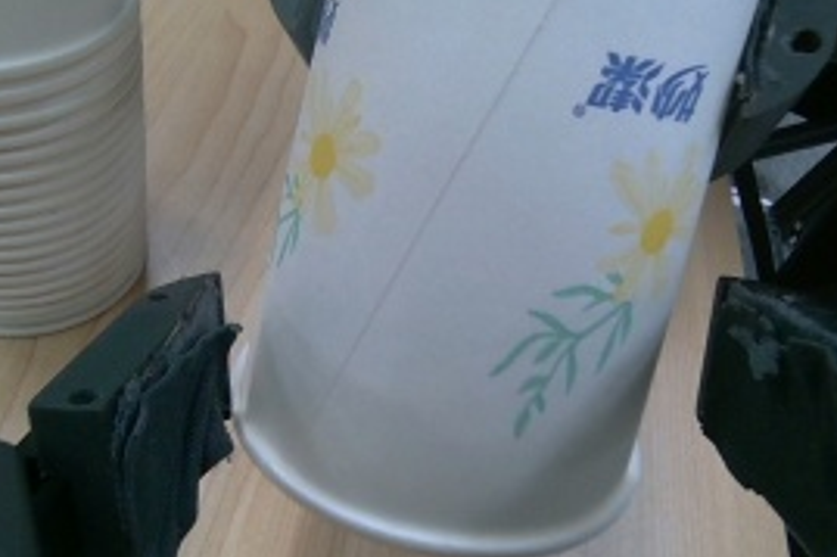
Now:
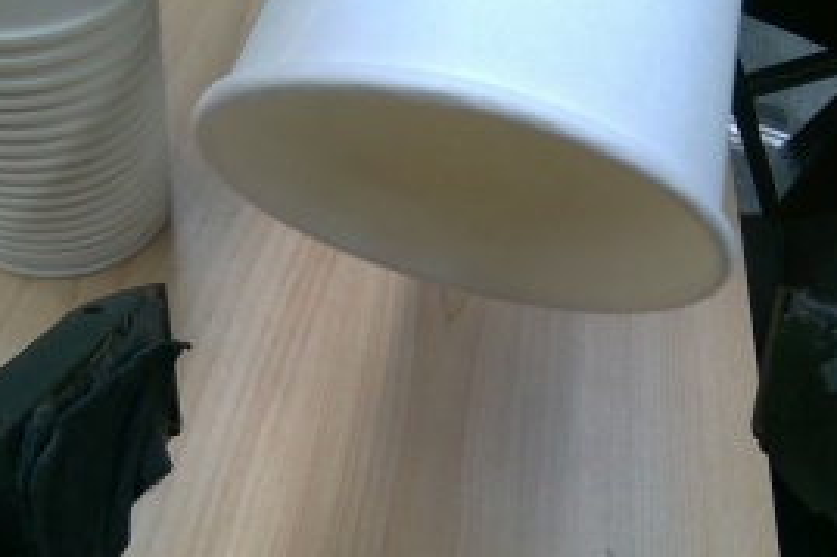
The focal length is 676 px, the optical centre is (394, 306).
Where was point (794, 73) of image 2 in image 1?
[779, 141]
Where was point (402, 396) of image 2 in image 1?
hidden
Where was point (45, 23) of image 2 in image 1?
[10, 56]
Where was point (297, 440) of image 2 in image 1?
[275, 529]
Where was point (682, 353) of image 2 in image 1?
[694, 434]
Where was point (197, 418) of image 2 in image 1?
hidden
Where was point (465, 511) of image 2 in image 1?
out of view
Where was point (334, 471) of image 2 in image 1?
out of view
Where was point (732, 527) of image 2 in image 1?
out of view
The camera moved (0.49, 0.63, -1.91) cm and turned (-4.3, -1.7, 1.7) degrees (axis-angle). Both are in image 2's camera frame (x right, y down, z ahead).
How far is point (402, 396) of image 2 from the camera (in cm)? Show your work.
Match in image 1: hidden, so can't triangulate
Estimated depth ≈ 22.4 cm
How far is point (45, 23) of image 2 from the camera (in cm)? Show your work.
Match in image 1: (10, 56)
Lens distortion: small
Corrected for the turn = (10, 56) rotated by (4.3, 1.7, -1.7) degrees = (17, 13)
Disparity in x = 17 - 45 = -28 px
Pixels from centre = 17 - 394 = -377 px
Depth = (focal length * move right - pixels from centre * move ahead) / disparity = (676 * 0.49 - (-377) * (-1.91)) / (-28) = (331.24 - 720.07) / (-28) = -388.83 / (-28) = 13.9 cm
